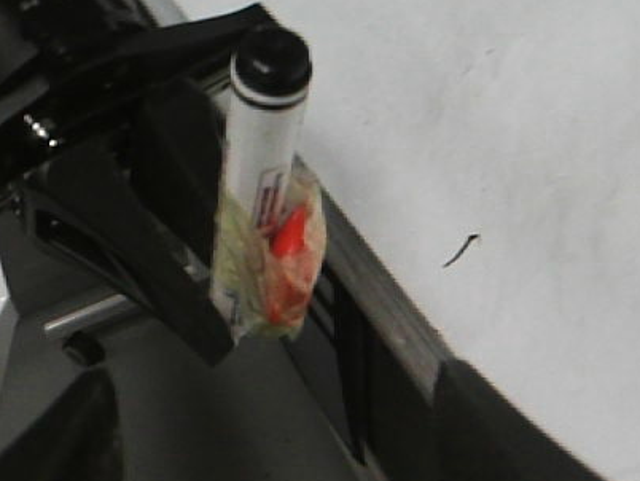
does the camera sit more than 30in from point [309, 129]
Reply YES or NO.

NO

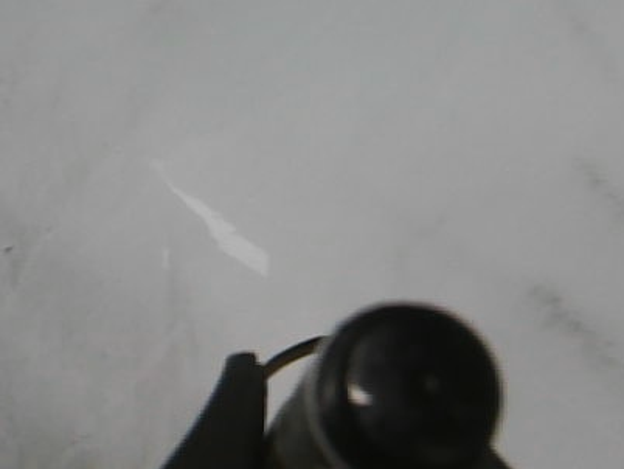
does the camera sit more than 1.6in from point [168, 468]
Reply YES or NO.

YES

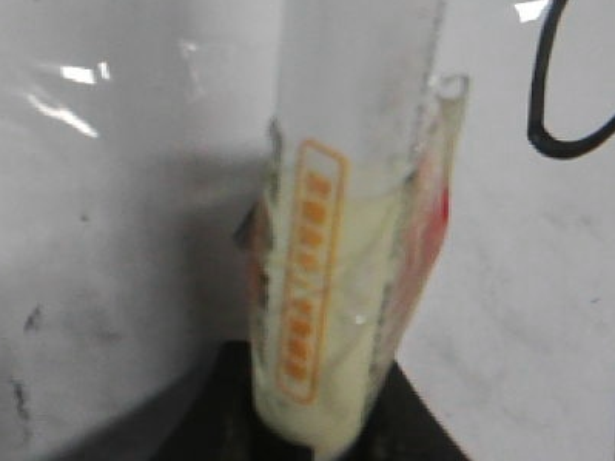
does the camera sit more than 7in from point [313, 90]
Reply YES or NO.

NO

